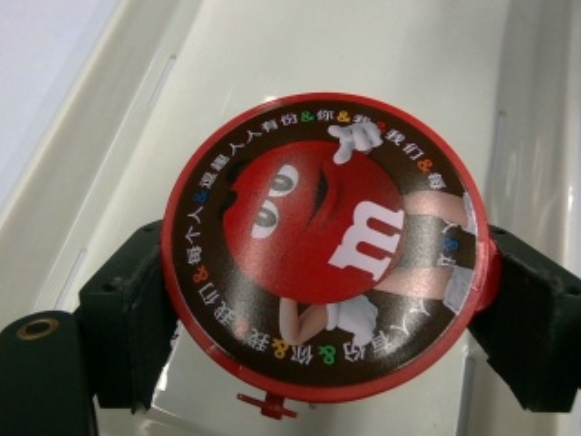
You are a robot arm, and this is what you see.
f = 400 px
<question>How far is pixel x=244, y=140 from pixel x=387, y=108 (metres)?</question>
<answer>0.031</answer>
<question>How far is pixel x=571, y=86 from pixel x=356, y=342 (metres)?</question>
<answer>0.145</answer>
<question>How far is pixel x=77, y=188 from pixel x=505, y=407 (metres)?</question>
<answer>0.204</answer>
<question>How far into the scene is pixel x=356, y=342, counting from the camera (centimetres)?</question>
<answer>7.1</answer>
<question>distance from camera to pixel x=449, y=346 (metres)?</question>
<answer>0.069</answer>
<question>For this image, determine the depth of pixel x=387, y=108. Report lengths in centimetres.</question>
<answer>8.4</answer>
